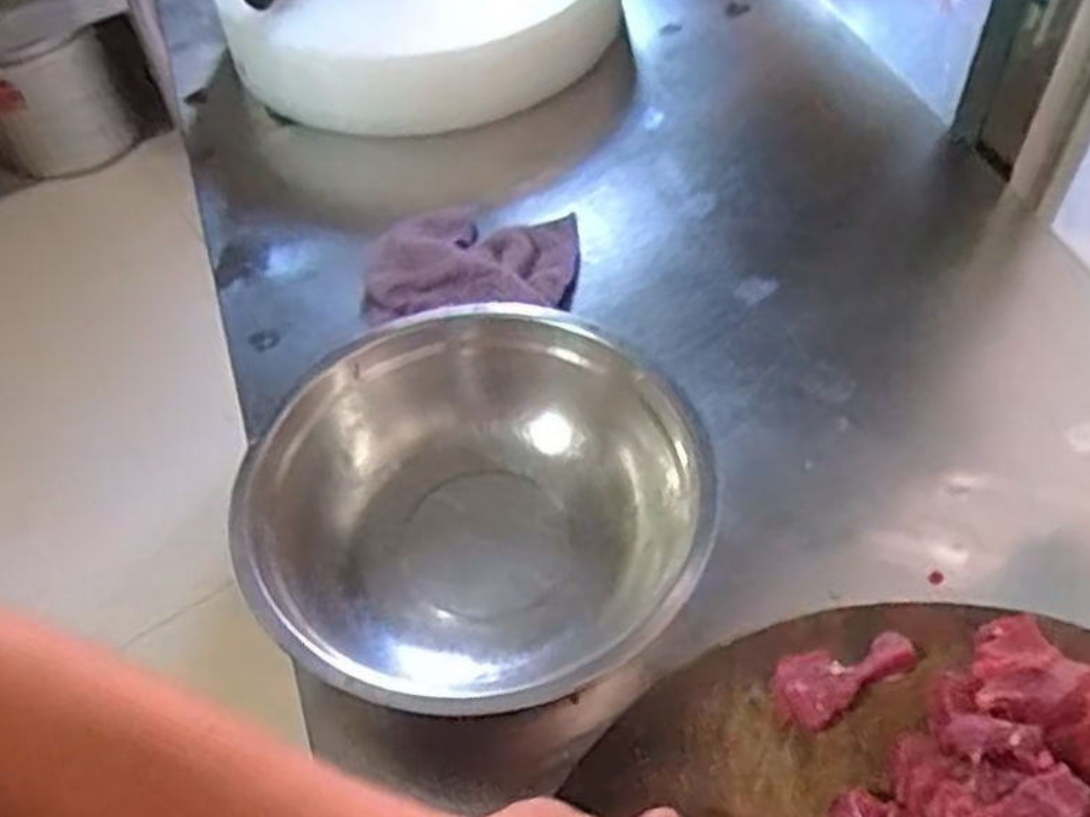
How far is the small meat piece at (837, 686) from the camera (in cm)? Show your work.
Edge pixels: (769, 693), (917, 659)
Actual size ≈ 7.4 cm
Apparent size = √((917 − 769)² + (693 − 659)²) = 152 px
Focal length ≈ 960 px
Distance = focal length × actual size / apparent size = 960 × 7.4 / 152 = 46.7 cm
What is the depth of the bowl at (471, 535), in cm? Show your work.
Edge pixels: (228, 509), (718, 509)
Actual size ≈ 28.1 cm
Apparent size = 718 − 228 = 490 px
Distance = focal length × actual size / apparent size = 960 × 28.1 / 490 = 55.1 cm
